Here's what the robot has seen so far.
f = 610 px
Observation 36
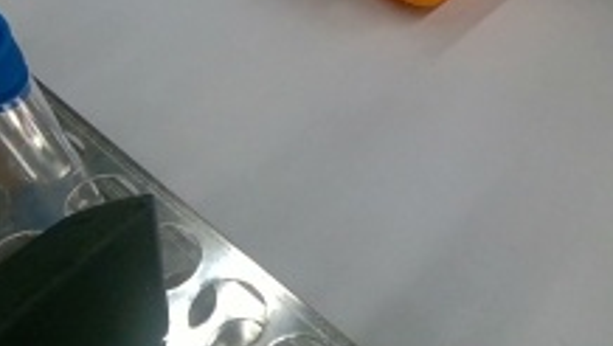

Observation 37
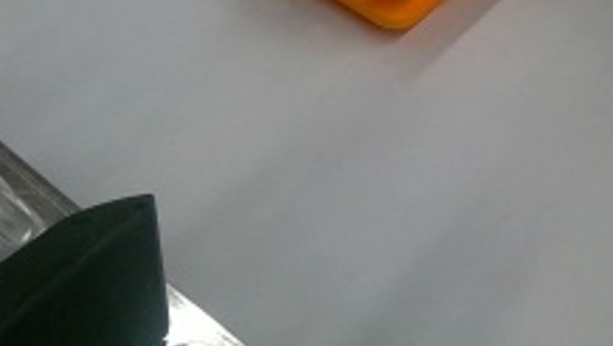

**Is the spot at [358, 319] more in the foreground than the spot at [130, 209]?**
No

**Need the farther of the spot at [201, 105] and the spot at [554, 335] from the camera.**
The spot at [201, 105]

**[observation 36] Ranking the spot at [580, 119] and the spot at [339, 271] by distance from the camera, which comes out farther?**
The spot at [580, 119]

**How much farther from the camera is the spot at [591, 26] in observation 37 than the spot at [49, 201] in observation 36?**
14.6 cm

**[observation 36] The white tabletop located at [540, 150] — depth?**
26.8 cm

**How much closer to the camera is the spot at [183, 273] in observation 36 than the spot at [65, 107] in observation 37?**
13.5 cm

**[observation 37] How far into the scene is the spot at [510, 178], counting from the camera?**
26.7 cm

